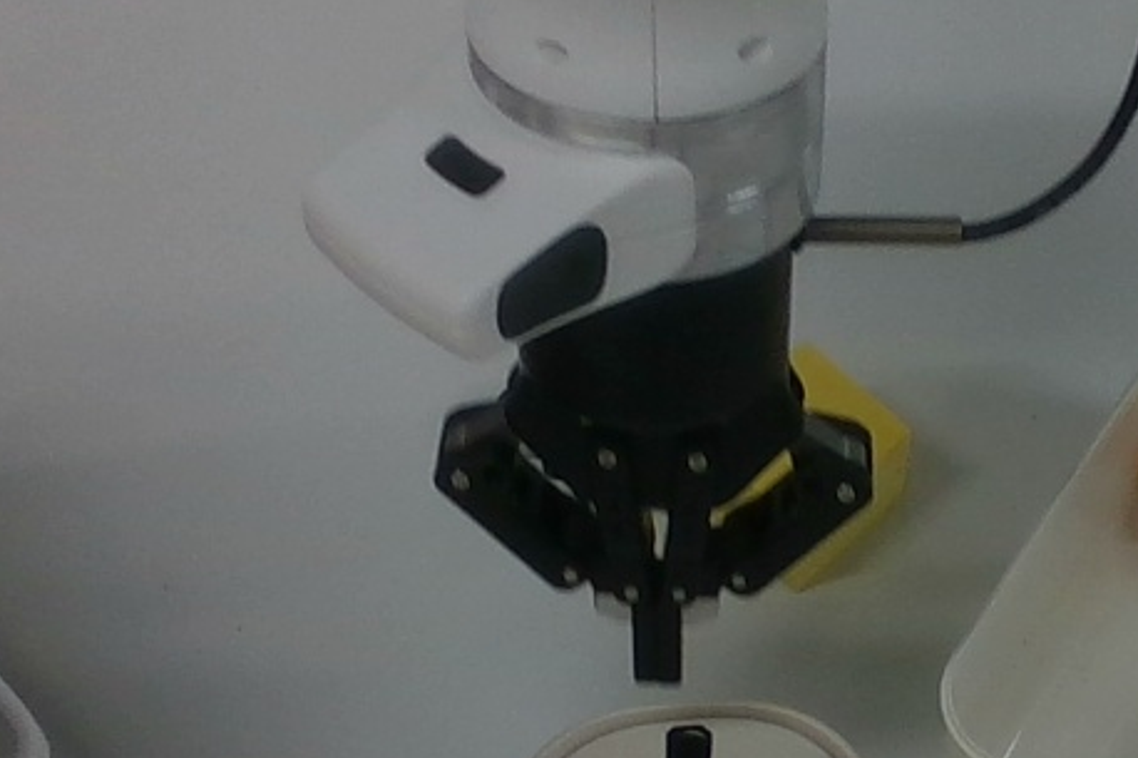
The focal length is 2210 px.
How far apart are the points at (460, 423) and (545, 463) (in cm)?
3.1
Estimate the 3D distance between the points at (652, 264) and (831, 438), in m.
0.117
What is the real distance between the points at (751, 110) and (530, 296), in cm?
6.7
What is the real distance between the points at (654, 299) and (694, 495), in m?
0.085
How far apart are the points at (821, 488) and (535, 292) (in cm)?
14.3
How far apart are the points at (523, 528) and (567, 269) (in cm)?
14.3
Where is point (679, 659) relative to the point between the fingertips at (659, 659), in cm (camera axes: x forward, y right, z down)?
-1.0, 0.7, 0.0
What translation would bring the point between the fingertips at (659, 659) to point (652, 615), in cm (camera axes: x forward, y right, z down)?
-2.9, 0.0, -1.4
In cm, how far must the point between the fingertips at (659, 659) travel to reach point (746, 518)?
6.3
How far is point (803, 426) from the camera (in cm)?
62.8
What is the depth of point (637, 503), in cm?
63.8
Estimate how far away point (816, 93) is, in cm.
53.4
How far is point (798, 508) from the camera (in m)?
0.638
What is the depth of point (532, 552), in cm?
65.1
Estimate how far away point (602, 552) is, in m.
0.644
